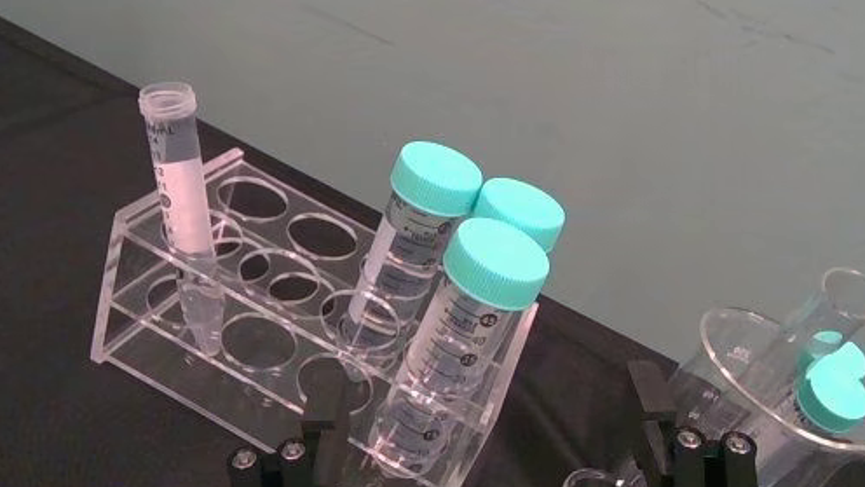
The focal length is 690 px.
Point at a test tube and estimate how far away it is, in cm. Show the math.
Position in the image: (166, 103)
Edge pixels: (165, 222), (208, 216)
Size in the image = sqrt((208 - 165)^2 + (222 - 216)^2) = 43 px
True size ≈ 1.5 cm
Depth = focal length * true size / size in the image = 690 * 1.5 / 43 = 24.1 cm
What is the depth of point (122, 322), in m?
0.291
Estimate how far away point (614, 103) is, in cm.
73.2
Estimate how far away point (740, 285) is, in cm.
76.0
